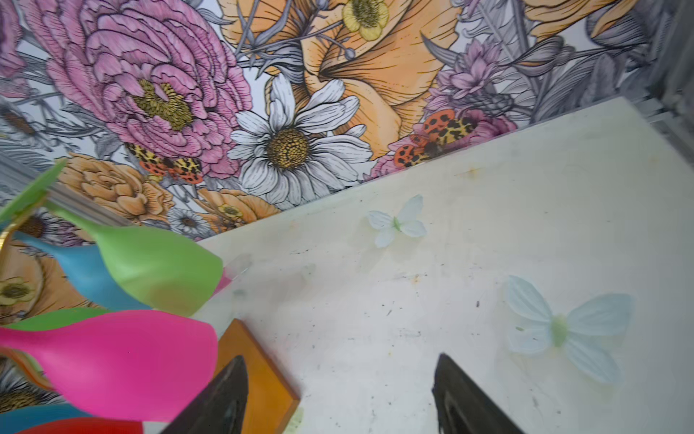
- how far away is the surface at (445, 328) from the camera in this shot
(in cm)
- 30.7 centimetres.
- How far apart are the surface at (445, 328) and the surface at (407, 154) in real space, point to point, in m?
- 0.307 metres.
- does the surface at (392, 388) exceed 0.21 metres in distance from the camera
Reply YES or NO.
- YES.
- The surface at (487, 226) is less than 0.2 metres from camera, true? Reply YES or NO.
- NO.
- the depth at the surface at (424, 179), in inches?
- 17.3 inches.
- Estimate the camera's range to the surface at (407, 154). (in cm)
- 48.2 centimetres.
